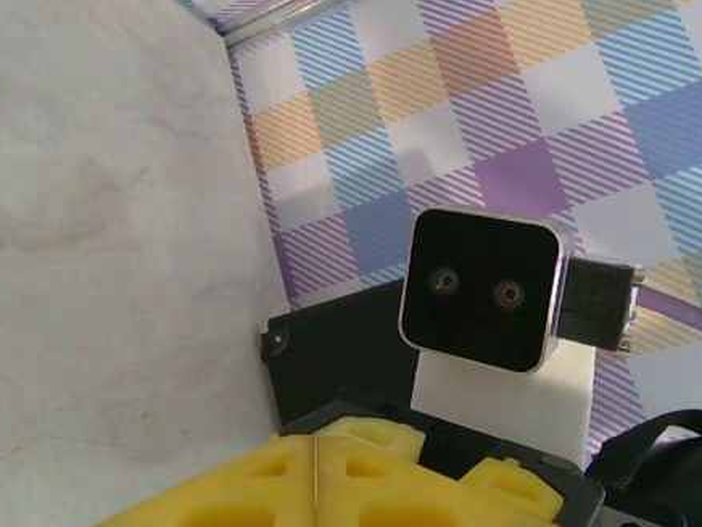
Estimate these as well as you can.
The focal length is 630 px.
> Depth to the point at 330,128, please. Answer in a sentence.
The range from the camera to the point at 330,128 is 83.8 centimetres.
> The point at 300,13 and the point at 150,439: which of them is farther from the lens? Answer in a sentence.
In this photo, of the point at 300,13 and the point at 150,439, the more distant one is the point at 300,13.
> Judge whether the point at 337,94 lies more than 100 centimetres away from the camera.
no
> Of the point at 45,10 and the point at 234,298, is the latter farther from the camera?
yes
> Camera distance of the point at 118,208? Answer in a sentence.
Seen from the camera, the point at 118,208 lies at a depth of 50.7 centimetres.
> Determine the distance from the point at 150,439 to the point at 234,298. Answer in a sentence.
The distance from the point at 150,439 to the point at 234,298 is 20.7 centimetres.
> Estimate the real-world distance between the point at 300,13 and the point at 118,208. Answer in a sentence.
The actual distance between the point at 300,13 and the point at 118,208 is close to 46.3 centimetres.
